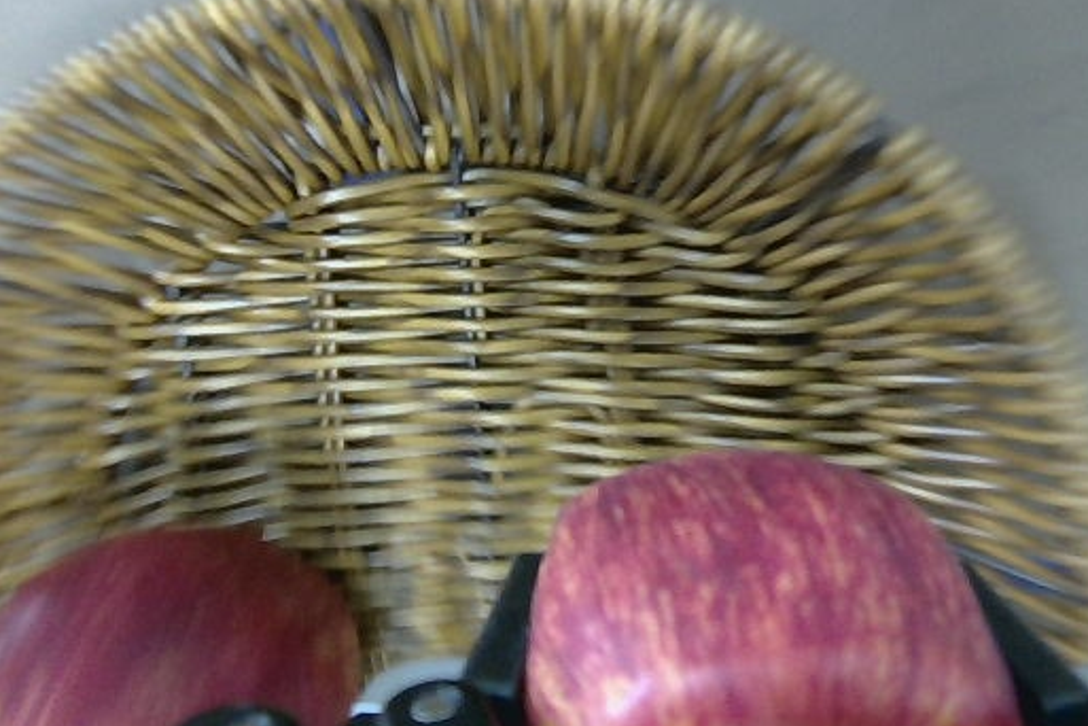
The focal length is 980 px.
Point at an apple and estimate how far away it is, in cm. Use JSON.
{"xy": [760, 625], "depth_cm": 11.7}
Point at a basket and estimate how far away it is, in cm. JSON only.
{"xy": [374, 253], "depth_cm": 21.8}
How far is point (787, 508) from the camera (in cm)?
13.3
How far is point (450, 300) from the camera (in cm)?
21.9
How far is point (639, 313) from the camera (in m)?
0.219
